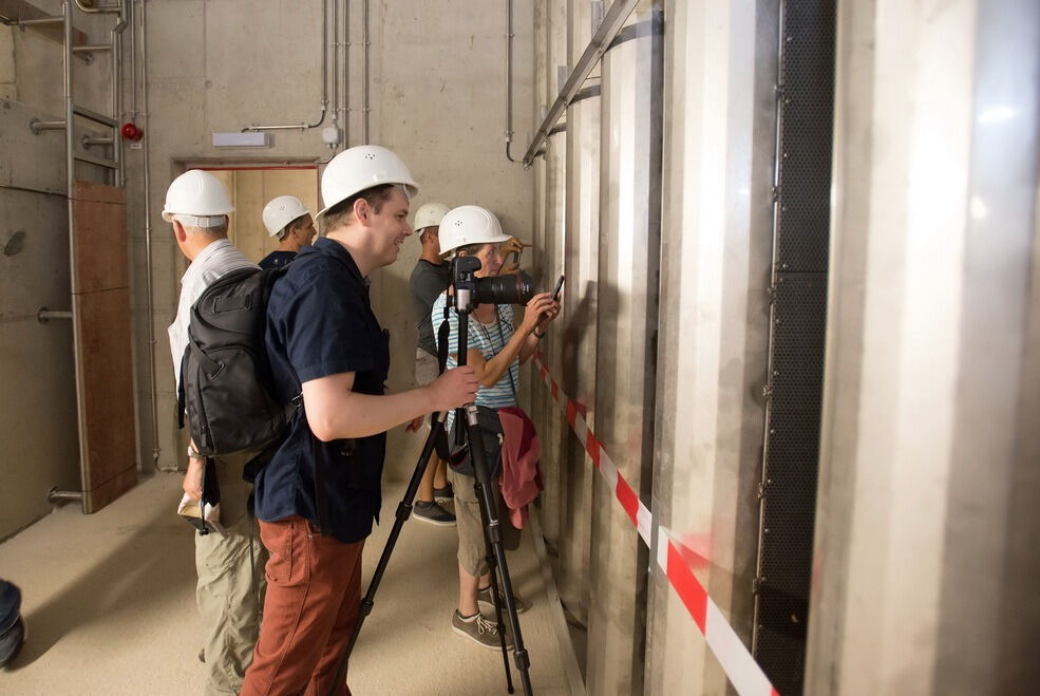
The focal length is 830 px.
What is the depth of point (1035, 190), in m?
1.117
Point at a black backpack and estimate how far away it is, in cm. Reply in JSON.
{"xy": [231, 369], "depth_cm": 225.2}
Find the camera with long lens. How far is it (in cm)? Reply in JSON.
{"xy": [488, 286], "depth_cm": 259.4}
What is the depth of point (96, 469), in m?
4.787
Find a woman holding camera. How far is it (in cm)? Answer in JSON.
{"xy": [494, 395], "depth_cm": 321.4}
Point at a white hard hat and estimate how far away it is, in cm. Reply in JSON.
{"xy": [362, 174], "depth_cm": 230.1}
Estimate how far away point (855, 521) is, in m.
1.243
